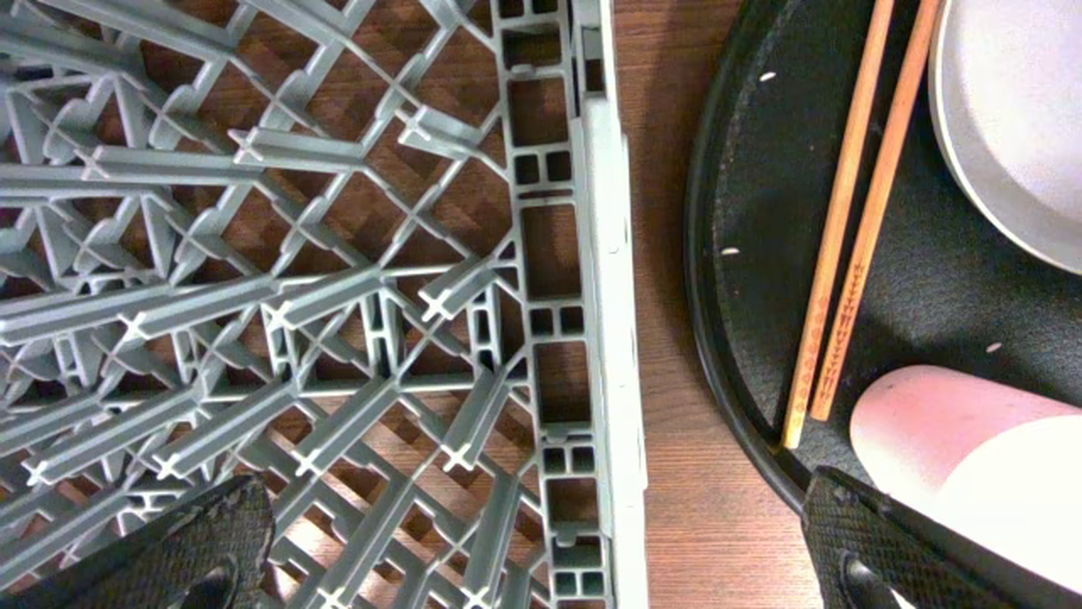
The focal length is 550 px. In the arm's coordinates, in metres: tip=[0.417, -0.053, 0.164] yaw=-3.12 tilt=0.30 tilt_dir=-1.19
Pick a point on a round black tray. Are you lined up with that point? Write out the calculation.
Round black tray: pixel (964, 296)
Where the gripper would land: (578, 321)
Gap right in the image ~ 0.169 m
Gap up in the image ~ 0.014 m
Image right, in the arm's axes = (cos(yaw), sin(yaw)) = (cos(-3.12), sin(-3.12)) = (-1.000, -0.022)
Image up, in the arm's axes = (-sin(yaw), cos(yaw)) = (0.022, -1.000)
Move = gap right * image right + gap up * image up = 0.169 * (-1.000, -0.022) + 0.014 * (0.022, -1.000) = (-0.169, -0.018) m
Goal = tip + move = (0.417, -0.053) + (-0.169, -0.018) = (0.248, -0.071) m
Length of the move = sqrt((-0.169)**2 + (-0.018)**2) = 0.170 m
Lined up (within 0.02 m)? 0.170 >= 0.02, so no
